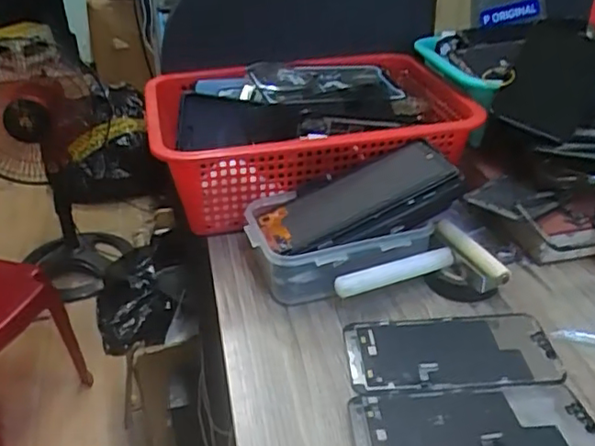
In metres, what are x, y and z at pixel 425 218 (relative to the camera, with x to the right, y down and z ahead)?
(0.098, -0.003, 0.471)

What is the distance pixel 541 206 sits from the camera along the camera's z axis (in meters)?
0.51

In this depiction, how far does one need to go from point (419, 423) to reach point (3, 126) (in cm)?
138.0

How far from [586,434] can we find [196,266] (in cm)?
91.7

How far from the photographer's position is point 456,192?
467 millimetres

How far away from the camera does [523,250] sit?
51.0 cm

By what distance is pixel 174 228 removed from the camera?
4.239ft

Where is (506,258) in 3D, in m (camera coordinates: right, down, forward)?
(0.175, 0.030, 0.512)

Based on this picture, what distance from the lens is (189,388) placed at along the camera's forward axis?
3.315 ft

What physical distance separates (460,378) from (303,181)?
0.706 feet

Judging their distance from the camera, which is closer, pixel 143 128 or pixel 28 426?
pixel 28 426

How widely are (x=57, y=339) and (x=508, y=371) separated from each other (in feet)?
4.47

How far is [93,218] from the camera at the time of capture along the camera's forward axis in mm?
2007

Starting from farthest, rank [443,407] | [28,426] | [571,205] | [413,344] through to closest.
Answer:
[28,426] > [571,205] > [413,344] > [443,407]

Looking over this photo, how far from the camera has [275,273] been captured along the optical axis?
1.506ft

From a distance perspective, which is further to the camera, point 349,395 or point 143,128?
point 143,128

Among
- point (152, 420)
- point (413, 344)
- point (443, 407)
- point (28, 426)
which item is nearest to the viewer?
point (443, 407)

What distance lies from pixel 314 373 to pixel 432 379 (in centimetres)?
7.8

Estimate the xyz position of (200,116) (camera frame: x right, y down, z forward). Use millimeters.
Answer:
(-87, -96, 554)

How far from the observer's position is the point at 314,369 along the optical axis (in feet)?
1.37

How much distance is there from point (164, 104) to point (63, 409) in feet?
3.04

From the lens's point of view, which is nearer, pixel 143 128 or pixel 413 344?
pixel 413 344

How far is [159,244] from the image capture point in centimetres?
130.4
